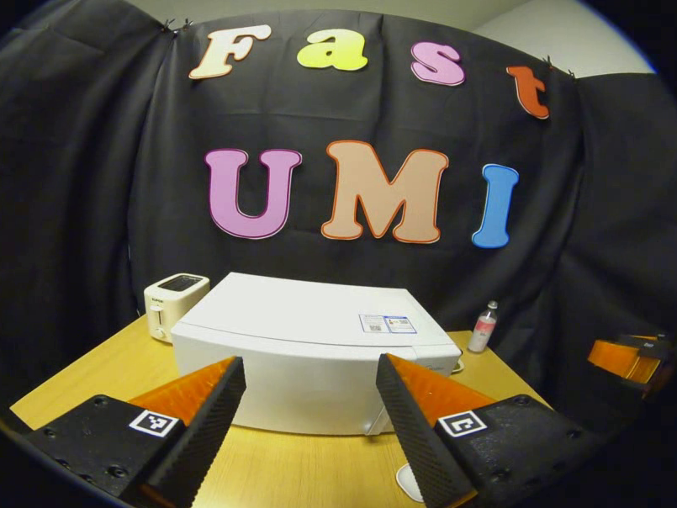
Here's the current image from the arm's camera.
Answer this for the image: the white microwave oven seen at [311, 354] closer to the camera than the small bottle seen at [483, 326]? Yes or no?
Yes
